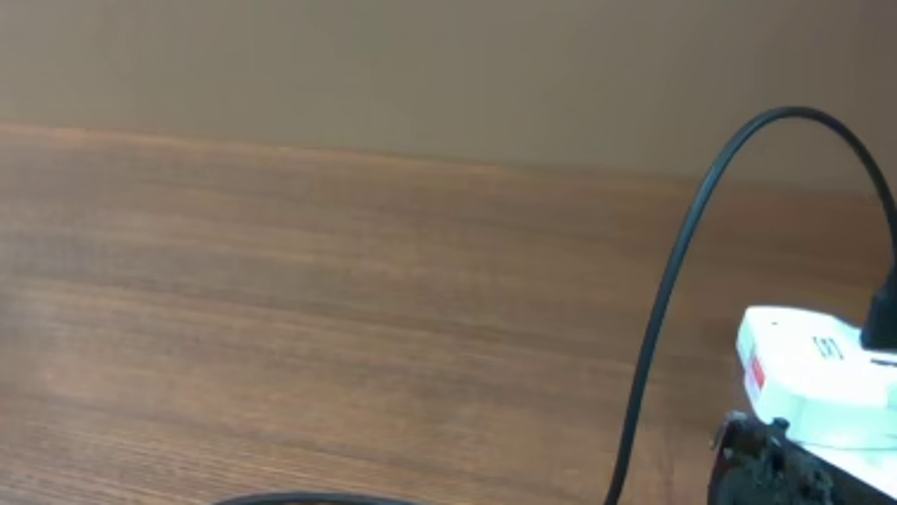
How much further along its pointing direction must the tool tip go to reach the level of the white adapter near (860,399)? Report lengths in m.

0.165 m.

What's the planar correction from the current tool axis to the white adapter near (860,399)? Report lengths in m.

Right by 0.202 m, down by 0.134 m.

